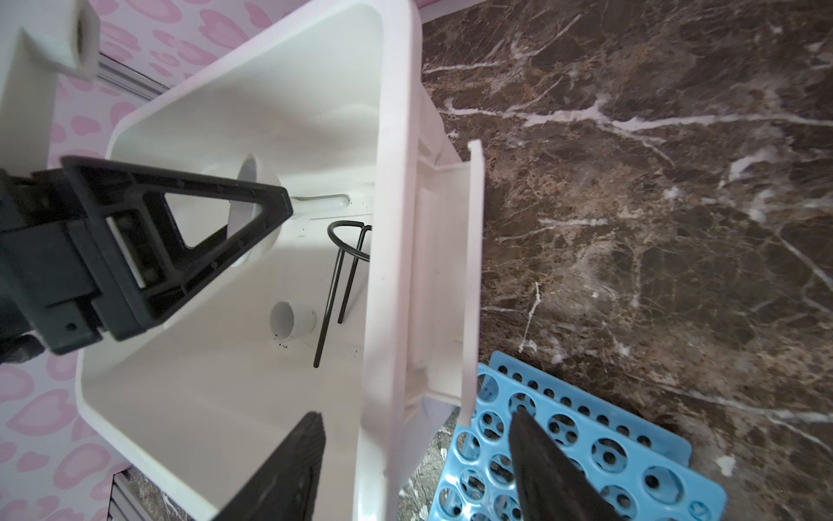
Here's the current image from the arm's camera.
Which side edge of the image, right or left, would the blue perforated rack near 652,489 reach first if pushed sideways along the shortest route out? Answer: Right.
If the goal is to get the blue perforated rack near 652,489 farther from the photo's vertical midline, should I tap its right or left side? Answer: Left.
If the gripper moved sideways into the white cup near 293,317, which side of the gripper, left or right, would lead into the contact, as the camera sees it? Answer: Left.
Sideways bump of the white cup with the gripper: leading edge is left or right, camera view? Answer: Left.
